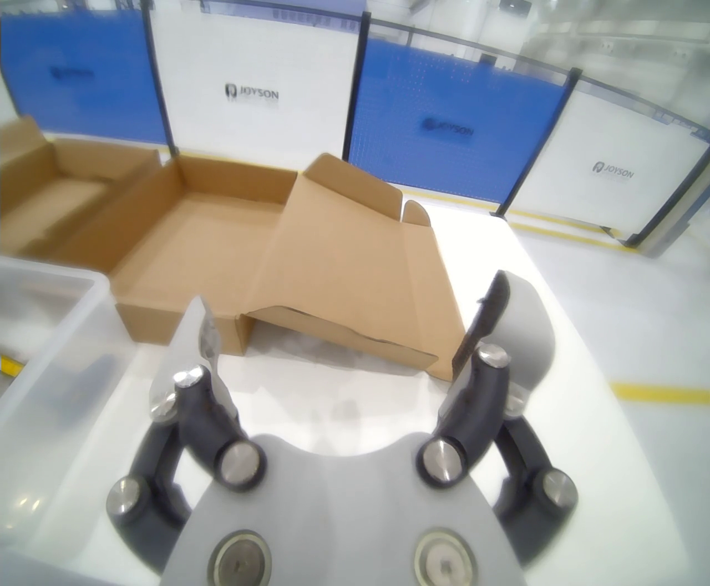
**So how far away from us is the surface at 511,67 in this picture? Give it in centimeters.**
I'd say 176.6 cm.

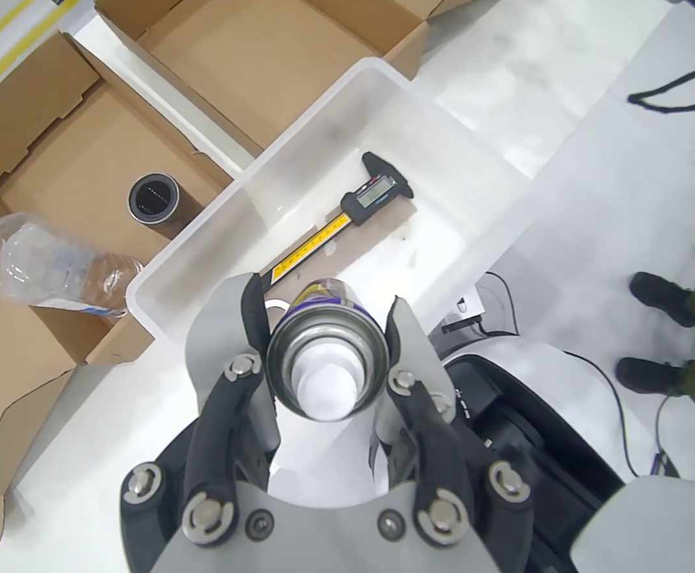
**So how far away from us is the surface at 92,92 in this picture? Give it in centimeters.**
I'd say 37.6 cm.

